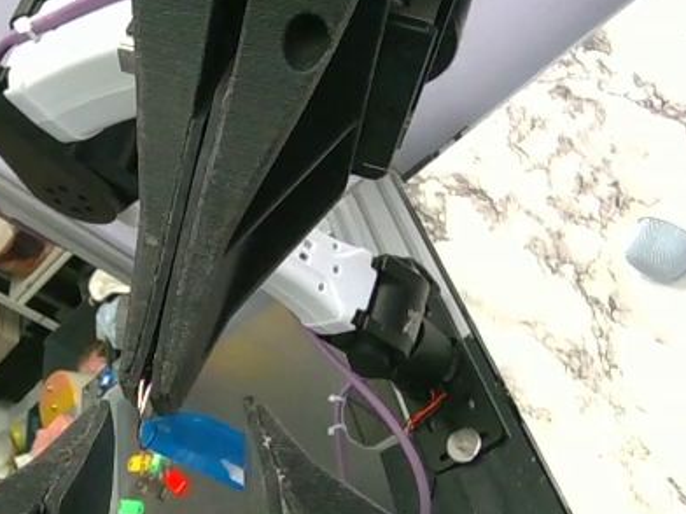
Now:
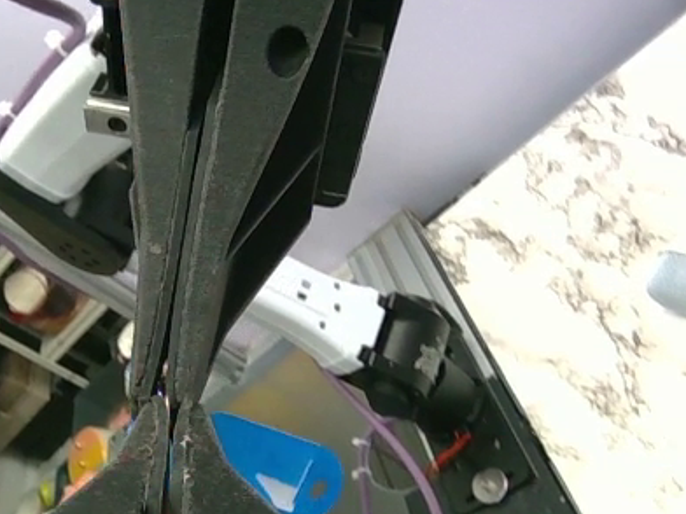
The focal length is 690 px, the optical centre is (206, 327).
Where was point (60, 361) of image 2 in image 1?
[29, 303]
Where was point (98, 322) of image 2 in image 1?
[67, 264]
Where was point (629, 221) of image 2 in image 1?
[610, 183]
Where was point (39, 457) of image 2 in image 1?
[9, 399]
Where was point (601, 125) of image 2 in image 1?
[586, 81]
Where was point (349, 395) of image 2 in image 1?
[328, 353]
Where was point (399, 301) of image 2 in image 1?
[390, 263]
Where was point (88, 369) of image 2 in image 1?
[58, 312]
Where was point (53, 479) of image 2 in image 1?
[24, 422]
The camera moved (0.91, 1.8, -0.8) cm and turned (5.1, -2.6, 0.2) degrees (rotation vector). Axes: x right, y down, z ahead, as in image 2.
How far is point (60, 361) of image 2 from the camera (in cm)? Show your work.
In image 1: (29, 303)
Lens distortion: small
With the camera's turn undone = (29, 303) rotated by (-5.1, 2.6, -0.2) degrees = (62, 365)
Parallax in y = 365 - 361 = 4 px, too small to triangulate
Estimated depth ≈ 292.1 cm
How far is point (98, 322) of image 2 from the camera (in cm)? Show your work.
In image 1: (67, 264)
Lens distortion: small
With the camera's turn undone = (67, 264) rotated by (-5.1, 2.6, -0.2) degrees = (100, 326)
Parallax in y = 326 - 322 = 4 px, too small to triangulate
Estimated depth ≈ 287.3 cm
